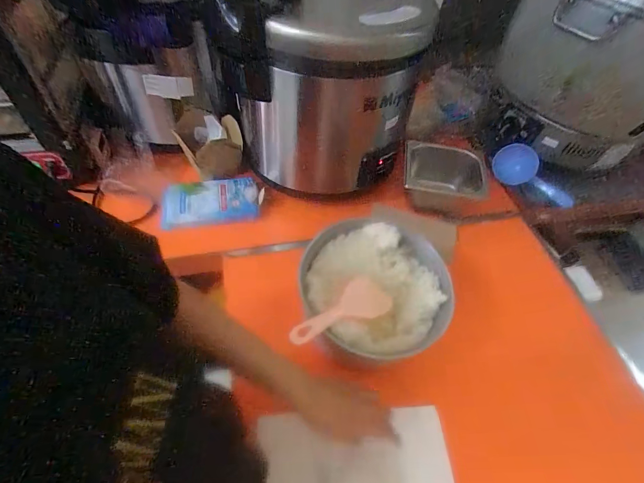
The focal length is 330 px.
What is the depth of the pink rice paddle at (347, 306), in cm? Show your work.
Opposite edges: (288, 335), (391, 298)
Actual size ≈ 15.9 cm
Size in the image = √((391 − 288)² + (335 − 298)²) = 109 px
Distance = focal length × actual size / size in the image = 330 × 15.9 / 109 = 48.1 cm
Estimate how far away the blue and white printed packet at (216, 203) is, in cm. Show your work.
Opposite edges: (160, 209), (260, 196)
Actual size ≈ 21.6 cm
Size in the image = √((260 − 160)² + (209 − 196)²) = 101 px
Distance = focal length × actual size / size in the image = 330 × 21.6 / 101 = 70.6 cm
